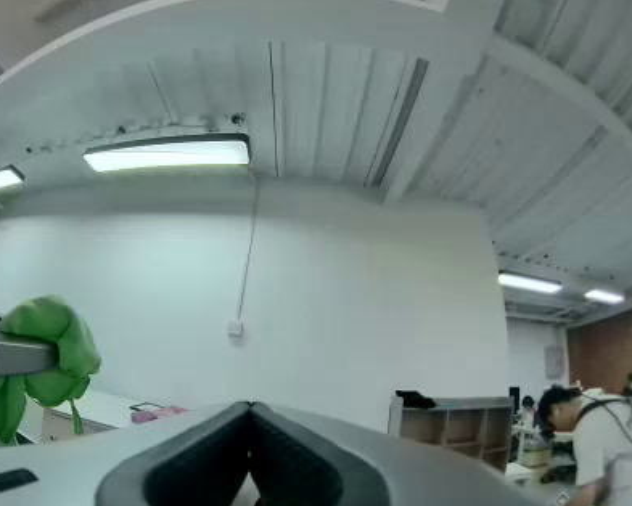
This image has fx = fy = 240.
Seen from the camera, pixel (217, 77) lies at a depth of 1.20 meters.
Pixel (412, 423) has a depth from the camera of 1.25 meters.
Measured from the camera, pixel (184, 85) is 1.21 meters away.
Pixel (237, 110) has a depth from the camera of 1.40 meters.
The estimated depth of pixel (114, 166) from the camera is 1.22 meters.
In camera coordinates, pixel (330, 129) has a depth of 1.58 meters.
